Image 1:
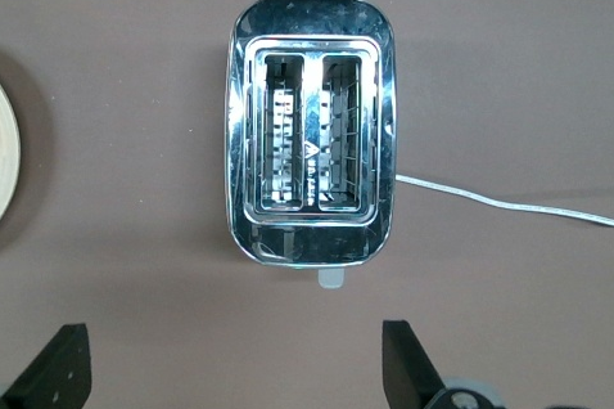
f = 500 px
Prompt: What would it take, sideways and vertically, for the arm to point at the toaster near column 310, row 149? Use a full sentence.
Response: For a straight-on approach to the toaster near column 310, row 149, shift the end effector 5.1 centimeters right and 2.7 centimeters up.

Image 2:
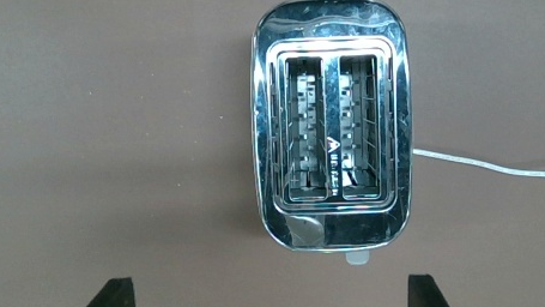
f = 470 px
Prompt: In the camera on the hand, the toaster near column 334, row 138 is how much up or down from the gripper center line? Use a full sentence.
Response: According to the wrist camera, the toaster near column 334, row 138 sits relative to the claw's center line at 0.4 centimeters up.

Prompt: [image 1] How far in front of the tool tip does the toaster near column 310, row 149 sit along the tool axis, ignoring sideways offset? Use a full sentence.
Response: The forward offset of the toaster near column 310, row 149 from the gripper's fingertips along the tool axis is 28.9 centimeters.

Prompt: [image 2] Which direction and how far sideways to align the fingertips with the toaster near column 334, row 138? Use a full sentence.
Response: Compared with the fingertips, the toaster near column 334, row 138 sits off to the side by 4.5 centimeters right.

